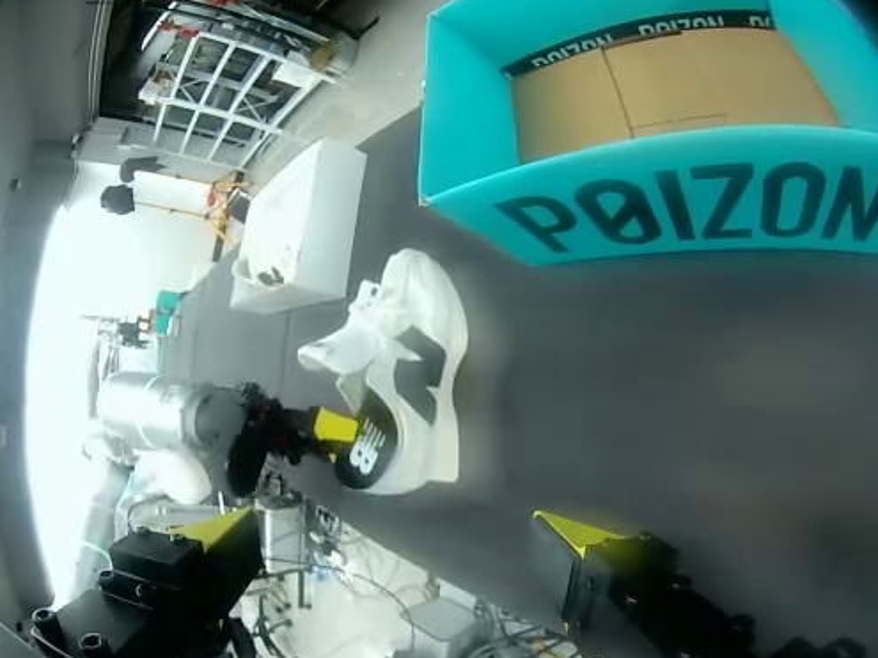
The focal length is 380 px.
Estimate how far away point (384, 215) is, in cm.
55.5
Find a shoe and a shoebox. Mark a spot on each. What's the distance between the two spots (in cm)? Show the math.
Shoe: pixel (394, 359), depth ≈ 38.7 cm
Shoebox: pixel (627, 103), depth ≈ 25.1 cm
Difference across the image ≈ 35.6 cm
Depth difference = 38.7 - 25.1 = 13.6 cm
Total distance = √(difference across the image² + depth difference²) = √(35.6² + 13.6²) = 38.1 cm
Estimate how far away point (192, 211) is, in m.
4.12
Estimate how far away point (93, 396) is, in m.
1.27
